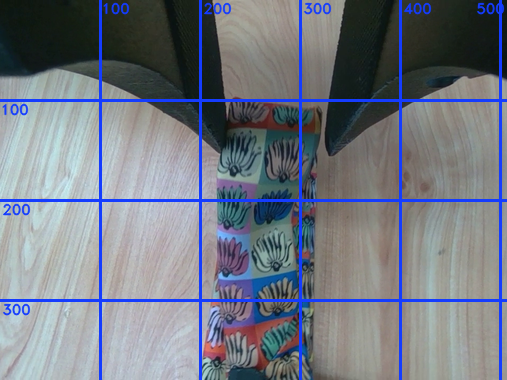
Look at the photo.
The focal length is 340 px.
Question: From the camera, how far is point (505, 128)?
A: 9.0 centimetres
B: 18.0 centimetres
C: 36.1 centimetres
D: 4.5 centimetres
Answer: B

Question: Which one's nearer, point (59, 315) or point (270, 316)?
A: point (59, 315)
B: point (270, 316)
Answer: B

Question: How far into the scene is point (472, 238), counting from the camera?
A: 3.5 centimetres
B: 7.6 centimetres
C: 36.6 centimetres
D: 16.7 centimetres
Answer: D

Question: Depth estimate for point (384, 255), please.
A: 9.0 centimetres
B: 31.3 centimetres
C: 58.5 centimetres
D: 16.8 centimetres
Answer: D

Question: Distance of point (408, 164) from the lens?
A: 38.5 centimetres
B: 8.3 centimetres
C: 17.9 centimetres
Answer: C

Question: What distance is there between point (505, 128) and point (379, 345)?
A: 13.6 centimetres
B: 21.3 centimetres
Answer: A

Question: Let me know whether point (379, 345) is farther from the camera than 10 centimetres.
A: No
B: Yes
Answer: B

